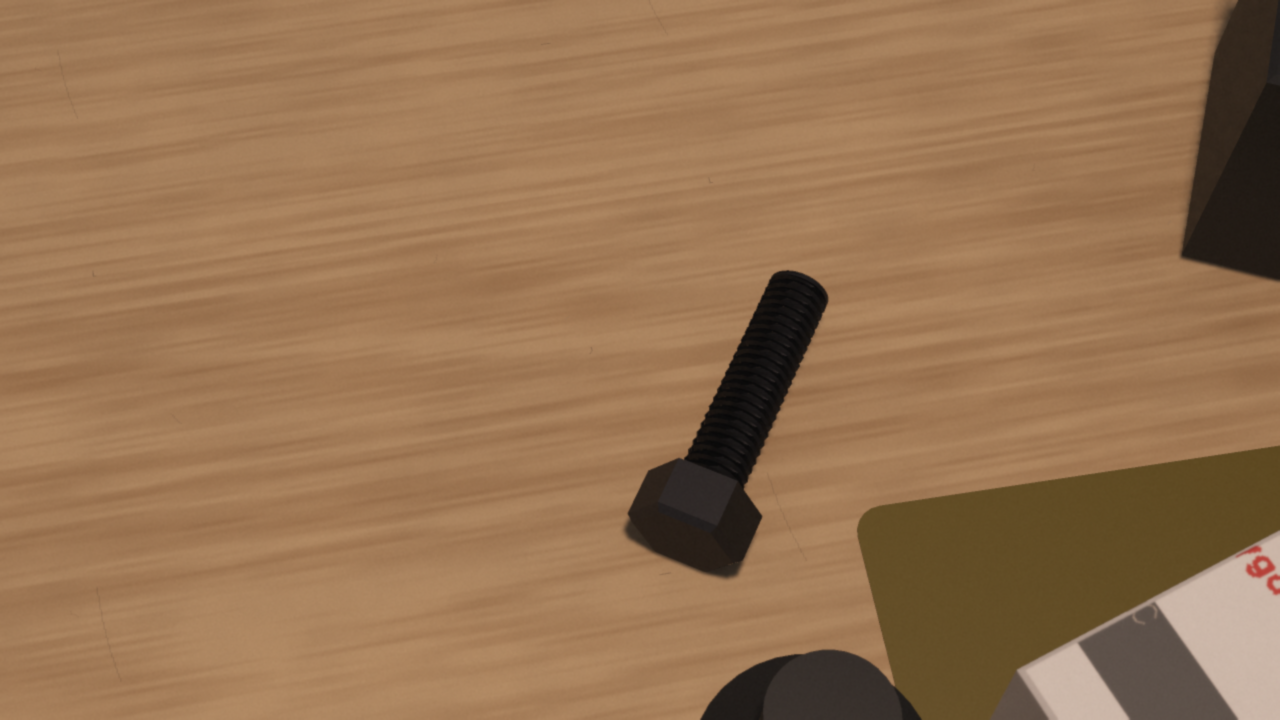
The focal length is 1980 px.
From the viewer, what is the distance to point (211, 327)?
614 millimetres

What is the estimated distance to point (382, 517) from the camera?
58.3 cm

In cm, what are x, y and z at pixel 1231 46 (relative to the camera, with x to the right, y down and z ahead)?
(19.2, -10.2, 64.0)

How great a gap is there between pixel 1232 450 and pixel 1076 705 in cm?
34.9

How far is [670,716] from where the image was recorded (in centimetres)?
55.5

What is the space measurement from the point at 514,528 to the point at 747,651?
7.8 cm

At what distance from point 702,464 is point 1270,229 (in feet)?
0.64

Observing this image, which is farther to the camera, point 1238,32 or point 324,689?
point 1238,32

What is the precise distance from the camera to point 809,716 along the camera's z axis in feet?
1.39

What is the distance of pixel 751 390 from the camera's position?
581mm

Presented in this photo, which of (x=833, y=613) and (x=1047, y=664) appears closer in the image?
(x=1047, y=664)

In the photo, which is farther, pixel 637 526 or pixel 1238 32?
pixel 1238 32

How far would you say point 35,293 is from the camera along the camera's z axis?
2.027ft

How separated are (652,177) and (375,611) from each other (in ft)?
0.57

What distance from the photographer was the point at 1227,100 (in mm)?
619

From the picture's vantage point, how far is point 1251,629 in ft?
0.92

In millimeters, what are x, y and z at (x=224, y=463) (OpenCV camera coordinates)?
(-124, 31, 590)

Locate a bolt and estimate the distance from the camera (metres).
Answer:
[731,436], 0.573 metres
